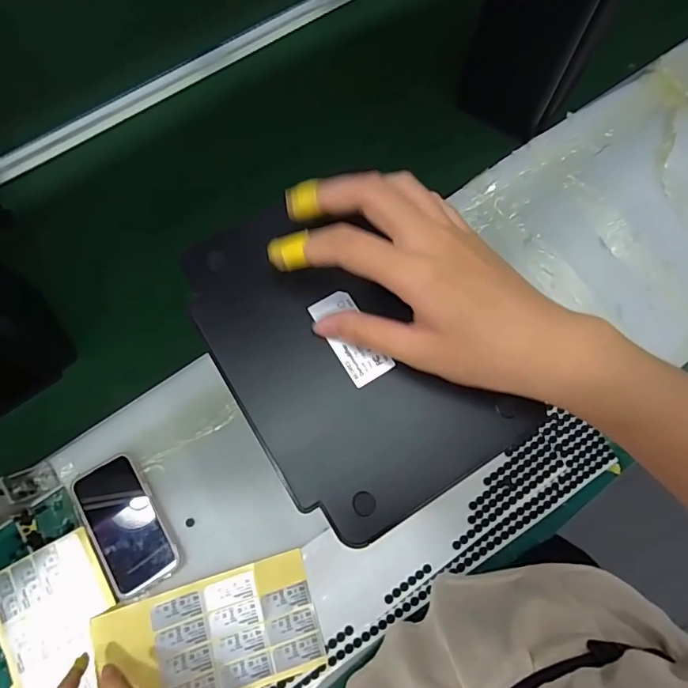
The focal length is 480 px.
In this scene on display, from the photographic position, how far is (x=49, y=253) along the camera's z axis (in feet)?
2.525

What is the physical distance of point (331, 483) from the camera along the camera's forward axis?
9.72 inches

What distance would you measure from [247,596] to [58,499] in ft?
0.835

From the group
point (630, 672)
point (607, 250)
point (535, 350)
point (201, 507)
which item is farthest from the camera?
point (607, 250)

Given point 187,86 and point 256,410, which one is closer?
point 256,410

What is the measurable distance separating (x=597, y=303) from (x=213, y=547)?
585 millimetres

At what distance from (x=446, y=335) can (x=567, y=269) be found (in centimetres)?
51.5

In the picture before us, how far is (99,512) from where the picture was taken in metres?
0.555

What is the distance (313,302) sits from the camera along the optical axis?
0.900 feet

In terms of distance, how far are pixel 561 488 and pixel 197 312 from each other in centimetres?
51.0

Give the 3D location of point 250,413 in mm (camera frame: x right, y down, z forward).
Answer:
(-49, 37, 255)

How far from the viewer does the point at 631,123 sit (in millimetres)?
739

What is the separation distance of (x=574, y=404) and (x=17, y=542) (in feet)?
2.014

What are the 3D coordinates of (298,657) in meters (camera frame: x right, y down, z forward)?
(-0.049, 0.337, 0.518)

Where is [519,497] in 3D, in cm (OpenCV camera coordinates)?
(21.2, 18.5, 58.1)

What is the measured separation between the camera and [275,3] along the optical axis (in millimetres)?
925

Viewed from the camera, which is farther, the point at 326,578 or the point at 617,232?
the point at 617,232

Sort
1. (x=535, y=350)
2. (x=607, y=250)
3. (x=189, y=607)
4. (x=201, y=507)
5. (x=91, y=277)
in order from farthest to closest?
(x=91, y=277), (x=607, y=250), (x=201, y=507), (x=189, y=607), (x=535, y=350)

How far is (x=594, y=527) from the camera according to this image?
118.5 centimetres

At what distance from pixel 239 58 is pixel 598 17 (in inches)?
21.95

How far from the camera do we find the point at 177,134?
0.851 metres

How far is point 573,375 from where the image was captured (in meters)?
0.241

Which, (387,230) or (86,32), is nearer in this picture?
(387,230)
